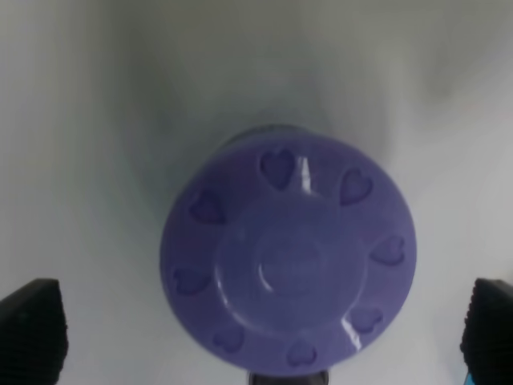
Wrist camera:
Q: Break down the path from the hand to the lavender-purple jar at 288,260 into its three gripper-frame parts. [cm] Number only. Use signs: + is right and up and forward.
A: 0.6, 0.6, 1.6
